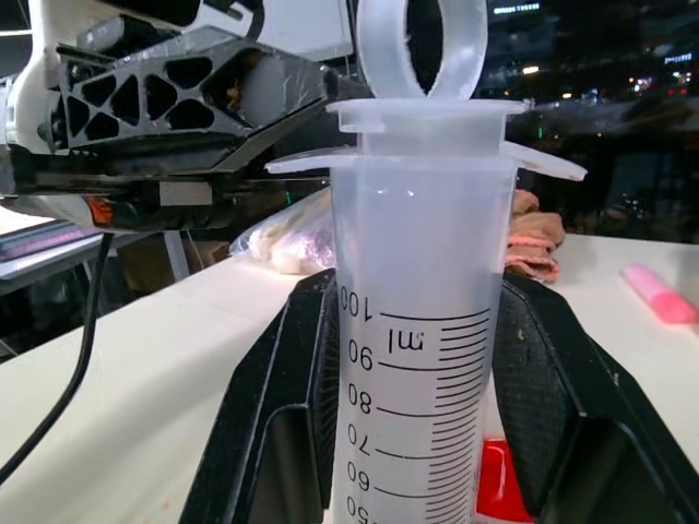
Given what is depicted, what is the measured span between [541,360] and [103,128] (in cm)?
10.1

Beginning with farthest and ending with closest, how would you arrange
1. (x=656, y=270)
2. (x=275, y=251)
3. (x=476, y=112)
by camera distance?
(x=275, y=251)
(x=656, y=270)
(x=476, y=112)

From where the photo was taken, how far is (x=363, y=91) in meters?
0.077

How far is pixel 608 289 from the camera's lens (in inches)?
18.26

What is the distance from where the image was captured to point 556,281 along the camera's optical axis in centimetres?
50.2

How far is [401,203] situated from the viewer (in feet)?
0.233

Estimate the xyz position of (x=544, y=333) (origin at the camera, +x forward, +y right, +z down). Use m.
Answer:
(0.067, 0.031, 0.011)

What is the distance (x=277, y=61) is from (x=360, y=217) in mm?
29

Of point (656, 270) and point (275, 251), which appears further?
point (275, 251)

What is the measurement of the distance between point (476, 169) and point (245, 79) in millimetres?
43

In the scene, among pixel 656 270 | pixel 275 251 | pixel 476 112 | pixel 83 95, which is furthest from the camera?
pixel 275 251

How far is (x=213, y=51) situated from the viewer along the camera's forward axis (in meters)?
0.076

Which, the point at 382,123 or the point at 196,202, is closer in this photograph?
the point at 382,123

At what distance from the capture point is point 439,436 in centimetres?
8.3

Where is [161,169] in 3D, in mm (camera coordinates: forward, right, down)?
(93, -39, -20)

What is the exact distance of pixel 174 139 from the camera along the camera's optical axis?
85mm

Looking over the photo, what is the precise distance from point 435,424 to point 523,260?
1.563 ft

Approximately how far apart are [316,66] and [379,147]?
0.016 metres

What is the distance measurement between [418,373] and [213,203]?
0.280 ft

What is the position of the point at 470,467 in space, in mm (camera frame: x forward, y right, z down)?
(90, 27, 43)

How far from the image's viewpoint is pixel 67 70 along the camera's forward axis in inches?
3.95

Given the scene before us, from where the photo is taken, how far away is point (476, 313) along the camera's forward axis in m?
0.078
